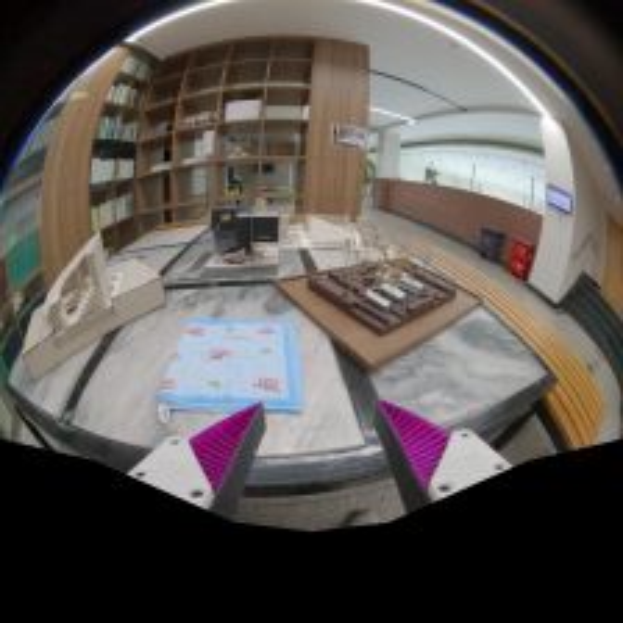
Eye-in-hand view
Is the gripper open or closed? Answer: The gripper is open.
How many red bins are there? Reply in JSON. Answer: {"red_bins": 1}
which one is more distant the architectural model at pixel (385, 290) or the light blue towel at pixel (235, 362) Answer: the architectural model
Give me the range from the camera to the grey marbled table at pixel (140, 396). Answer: around 339 mm
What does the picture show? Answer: A gripper faces a grey marbled table holding a patterned cloth and several architectural models, in a room with tall wooden bookshelves.
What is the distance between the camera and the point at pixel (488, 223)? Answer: around 3254 mm
